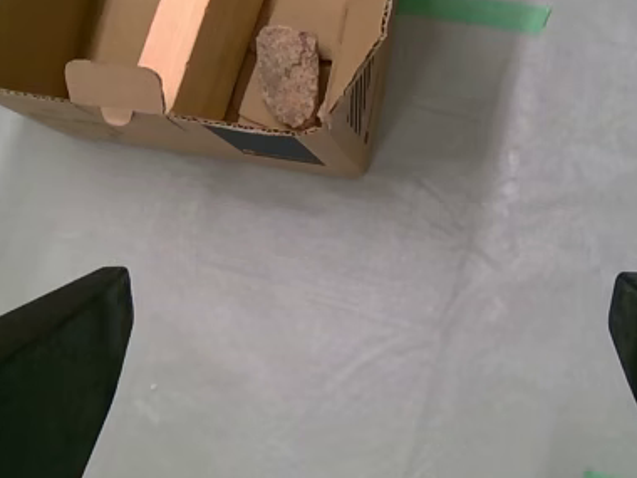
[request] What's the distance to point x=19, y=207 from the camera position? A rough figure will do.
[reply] Its depth is about 47 centimeters.
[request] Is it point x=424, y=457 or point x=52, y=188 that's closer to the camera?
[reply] That would be point x=424, y=457.
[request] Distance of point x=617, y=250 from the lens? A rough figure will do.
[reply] The depth is 36 centimeters.
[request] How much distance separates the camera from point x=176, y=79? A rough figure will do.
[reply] Depth: 37 centimeters.
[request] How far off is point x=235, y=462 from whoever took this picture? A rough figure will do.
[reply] It's about 40 centimeters away.
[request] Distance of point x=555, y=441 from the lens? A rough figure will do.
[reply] Roughly 36 centimeters from the viewpoint.
